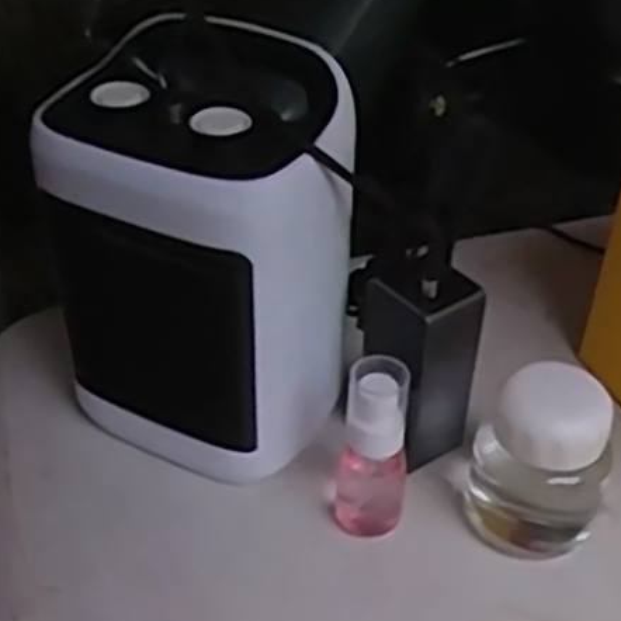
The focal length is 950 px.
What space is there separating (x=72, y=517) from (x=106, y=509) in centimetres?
2.1

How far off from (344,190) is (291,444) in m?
0.171

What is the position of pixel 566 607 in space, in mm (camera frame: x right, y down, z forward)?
(144, 167, 534)

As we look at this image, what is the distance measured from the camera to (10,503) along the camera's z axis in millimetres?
600

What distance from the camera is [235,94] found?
0.519 metres

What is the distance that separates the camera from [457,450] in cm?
63.2

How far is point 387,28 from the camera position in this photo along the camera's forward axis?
1.304 m

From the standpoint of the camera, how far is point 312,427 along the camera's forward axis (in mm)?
604

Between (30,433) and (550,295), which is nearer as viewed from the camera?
(30,433)

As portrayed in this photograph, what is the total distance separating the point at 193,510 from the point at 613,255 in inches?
12.83

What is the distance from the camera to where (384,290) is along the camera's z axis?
554 mm

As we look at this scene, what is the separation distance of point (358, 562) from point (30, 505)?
0.695 feet

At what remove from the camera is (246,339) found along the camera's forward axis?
53.6 centimetres

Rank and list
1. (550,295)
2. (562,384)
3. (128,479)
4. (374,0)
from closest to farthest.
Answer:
(562,384) < (128,479) < (550,295) < (374,0)

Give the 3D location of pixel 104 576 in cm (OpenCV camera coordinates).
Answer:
(-12.1, 15.7, 55.3)

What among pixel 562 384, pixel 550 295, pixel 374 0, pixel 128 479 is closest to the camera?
pixel 562 384

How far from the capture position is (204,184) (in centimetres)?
47.4

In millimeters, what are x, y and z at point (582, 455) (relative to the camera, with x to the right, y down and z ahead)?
(146, 78, 515)

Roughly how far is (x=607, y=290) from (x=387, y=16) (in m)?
0.725

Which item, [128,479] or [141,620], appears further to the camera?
[128,479]

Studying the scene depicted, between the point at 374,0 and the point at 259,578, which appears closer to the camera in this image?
the point at 259,578

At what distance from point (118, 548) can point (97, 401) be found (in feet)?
0.335

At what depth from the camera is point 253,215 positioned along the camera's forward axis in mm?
471
